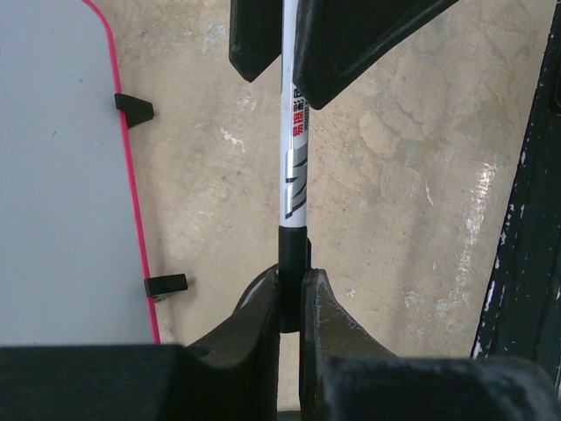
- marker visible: Yes
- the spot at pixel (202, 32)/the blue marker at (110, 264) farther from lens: Blue marker not visible
